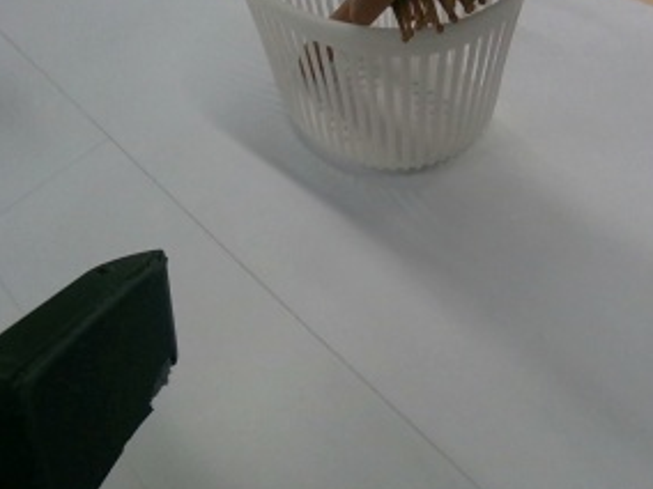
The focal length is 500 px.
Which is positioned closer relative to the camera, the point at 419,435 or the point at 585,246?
the point at 419,435

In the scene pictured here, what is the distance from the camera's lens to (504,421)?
0.197 metres

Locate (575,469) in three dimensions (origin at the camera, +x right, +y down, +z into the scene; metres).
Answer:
(0.096, 0.087, 0.184)

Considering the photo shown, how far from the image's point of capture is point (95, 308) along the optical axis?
7.2 cm

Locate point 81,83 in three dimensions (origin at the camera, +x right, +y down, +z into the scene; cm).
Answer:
(-16.2, -10.7, 34.7)

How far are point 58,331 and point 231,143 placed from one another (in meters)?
0.243

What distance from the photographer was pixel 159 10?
37.8cm

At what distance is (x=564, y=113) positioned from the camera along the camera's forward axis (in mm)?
272

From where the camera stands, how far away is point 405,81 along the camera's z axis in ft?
0.675

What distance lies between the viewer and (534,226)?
239 mm

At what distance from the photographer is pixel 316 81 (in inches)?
9.06

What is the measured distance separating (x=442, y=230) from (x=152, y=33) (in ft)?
0.851

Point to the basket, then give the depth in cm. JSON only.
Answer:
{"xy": [392, 81], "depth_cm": 20.7}

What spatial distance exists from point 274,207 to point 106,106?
146 millimetres

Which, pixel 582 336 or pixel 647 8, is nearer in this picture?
pixel 582 336

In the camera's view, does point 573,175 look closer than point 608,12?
Yes

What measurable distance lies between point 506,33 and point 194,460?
223 mm

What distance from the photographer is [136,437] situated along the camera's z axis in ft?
0.721
